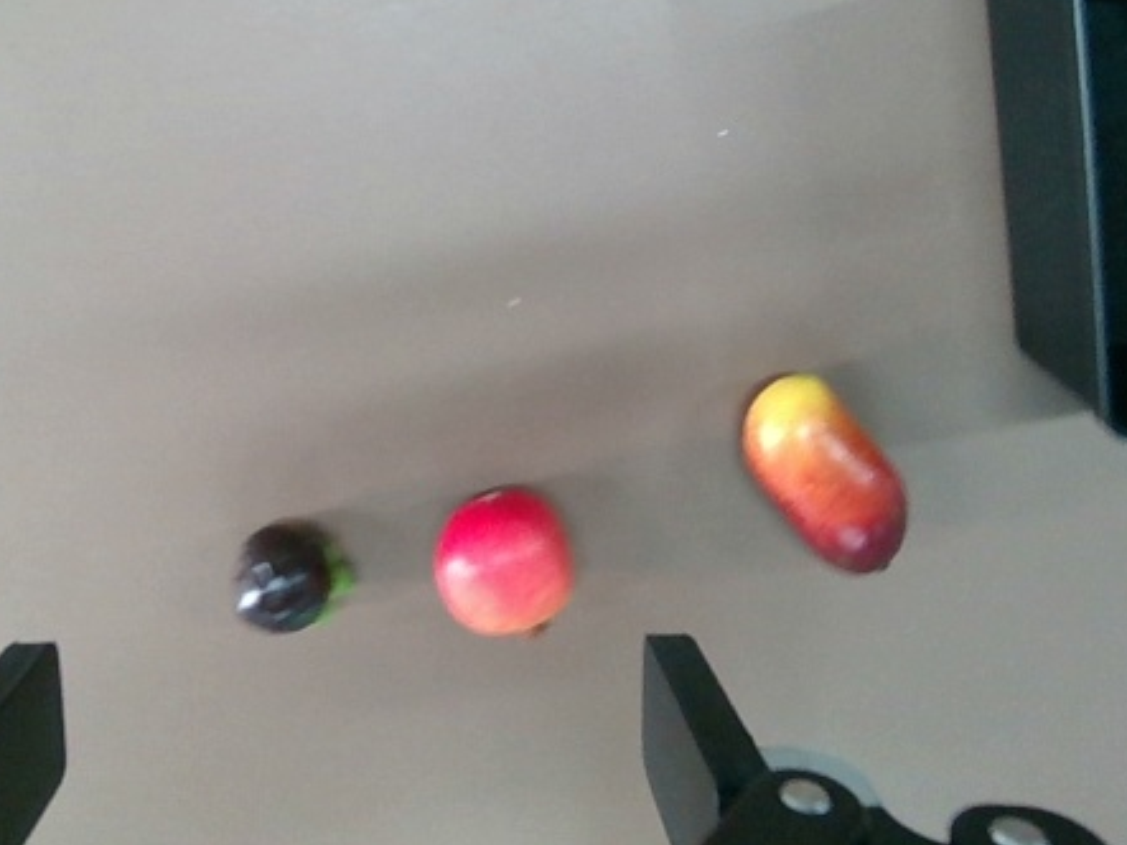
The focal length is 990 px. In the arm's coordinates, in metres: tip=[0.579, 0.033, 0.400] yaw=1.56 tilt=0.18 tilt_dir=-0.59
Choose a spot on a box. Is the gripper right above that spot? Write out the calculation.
Box: pixel (1077, 202)
Going straight down, the gripper lands at: (472, 228)
Error right in the image ≈ 0.282 m
Error up in the image ≈ 0.026 m
Image right, in the arm's axes = (cos(yaw), sin(yaw)) = (cos(1.56), sin(1.56)) = (0.011, 1.000)
Image up, in the arm's axes = (-sin(yaw), cos(yaw)) = (-1.000, 0.011)
Move = error right · image right + error up · image up = 0.282 · (0.011, 1.000) + 0.026 · (-1.000, 0.011) = (-0.023, 0.282) m
New position = tip + move = (0.579, 0.033) + (-0.023, 0.282) = (0.556, 0.315) m
Length of the move = √((-0.023)² + 0.282²) = 0.283 m
Lined up (within 0.02 m)? 0.283 ≥ 0.02, so no
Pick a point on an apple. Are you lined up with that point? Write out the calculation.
Apple: pixel (504, 568)
Going straight down, the gripper lands at: (472, 228)
Error right in the image ≈ 0.020 m
Error up in the image ≈ -0.175 m
Image right, in the arm's axes = (cos(yaw), sin(yaw)) = (cos(1.56), sin(1.56)) = (0.011, 1.000)
Image up, in the arm's axes = (-sin(yaw), cos(yaw)) = (-1.000, 0.011)
Move = error right · image right + error up · image up = 0.020 · (0.011, 1.000) + (-0.175) · (-1.000, 0.011) = (0.175, 0.018) m
New position = tip + move = (0.579, 0.033) + (0.175, 0.018) = (0.754, 0.051) m
Length of the move = √(0.175² + 0.018²) = 0.176 m
Lined up (within 0.02 m)? 0.176 ≥ 0.02, so no
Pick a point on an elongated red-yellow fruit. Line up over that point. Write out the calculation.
Elongated red-yellow fruit: pixel (815, 461)
Going straight down, the gripper lands at: (472, 228)
Error right in the image ≈ 0.184 m
Error up in the image ≈ -0.118 m
Image right, in the arm's axes = (cos(yaw), sin(yaw)) = (cos(1.56), sin(1.56)) = (0.011, 1.000)
Image up, in the arm's axes = (-sin(yaw), cos(yaw)) = (-1.000, 0.011)
Move = error right · image right + error up · image up = 0.184 · (0.011, 1.000) + (-0.118) · (-1.000, 0.011) = (0.120, 0.183) m
New position = tip + move = (0.579, 0.033) + (0.120, 0.183) = (0.699, 0.216) m
Length of the move = √(0.120² + 0.183²) = 0.219 m
Lined up to begin with (within 0.02 m)? 0.219 ≥ 0.02, so no
